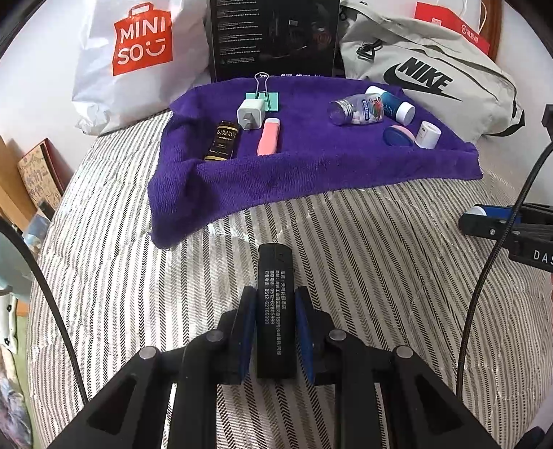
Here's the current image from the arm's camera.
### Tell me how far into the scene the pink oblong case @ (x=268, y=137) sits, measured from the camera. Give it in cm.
19.7 centimeters

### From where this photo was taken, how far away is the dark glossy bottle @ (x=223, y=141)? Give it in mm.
194 millimeters

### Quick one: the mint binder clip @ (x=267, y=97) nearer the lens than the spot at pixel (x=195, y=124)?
no

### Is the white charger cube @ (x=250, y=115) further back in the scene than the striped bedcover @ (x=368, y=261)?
yes

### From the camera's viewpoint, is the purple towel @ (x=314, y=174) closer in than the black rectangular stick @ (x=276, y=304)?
no

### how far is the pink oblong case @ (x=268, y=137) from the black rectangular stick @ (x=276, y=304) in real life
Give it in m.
0.151 meters

